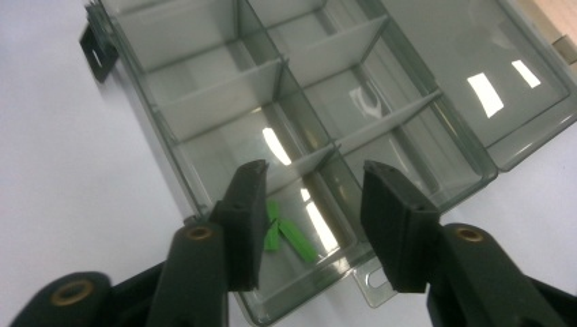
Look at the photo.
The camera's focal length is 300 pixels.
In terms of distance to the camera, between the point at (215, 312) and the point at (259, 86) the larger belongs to the point at (259, 86).
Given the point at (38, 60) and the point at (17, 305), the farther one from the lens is the point at (38, 60).
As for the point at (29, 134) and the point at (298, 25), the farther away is the point at (298, 25).
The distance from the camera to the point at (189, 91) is 17.2 cm.
